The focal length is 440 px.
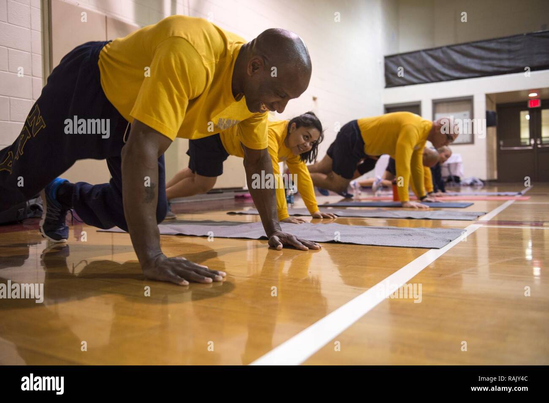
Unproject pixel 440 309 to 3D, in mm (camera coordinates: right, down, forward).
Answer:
(352, 228, 932)

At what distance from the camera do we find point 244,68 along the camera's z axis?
1250 millimetres

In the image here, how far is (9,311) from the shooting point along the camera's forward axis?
0.98 metres

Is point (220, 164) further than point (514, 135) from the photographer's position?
No

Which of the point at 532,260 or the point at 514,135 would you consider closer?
the point at 532,260

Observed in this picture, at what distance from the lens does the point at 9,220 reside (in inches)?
109

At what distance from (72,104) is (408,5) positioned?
12.0m

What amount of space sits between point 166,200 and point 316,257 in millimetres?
612

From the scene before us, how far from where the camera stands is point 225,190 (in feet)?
18.6

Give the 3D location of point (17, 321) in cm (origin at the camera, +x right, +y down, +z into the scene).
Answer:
(-53, 25, 90)

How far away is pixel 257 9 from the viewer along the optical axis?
5828 mm

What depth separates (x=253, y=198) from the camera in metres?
1.75

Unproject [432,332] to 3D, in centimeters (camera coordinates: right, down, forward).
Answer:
(28, 24, 79)

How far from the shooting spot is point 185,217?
3217 millimetres

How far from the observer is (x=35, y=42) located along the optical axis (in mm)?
3217

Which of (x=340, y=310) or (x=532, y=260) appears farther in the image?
(x=532, y=260)

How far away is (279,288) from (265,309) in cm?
18

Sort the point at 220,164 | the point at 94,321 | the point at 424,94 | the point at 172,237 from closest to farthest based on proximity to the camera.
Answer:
the point at 94,321 < the point at 172,237 < the point at 220,164 < the point at 424,94

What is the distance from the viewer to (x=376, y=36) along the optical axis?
400 inches

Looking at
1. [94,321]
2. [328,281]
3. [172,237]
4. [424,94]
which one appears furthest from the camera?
[424,94]

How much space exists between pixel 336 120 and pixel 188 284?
7.43 meters

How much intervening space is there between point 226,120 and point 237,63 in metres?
0.27

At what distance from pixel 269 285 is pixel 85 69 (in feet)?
2.86
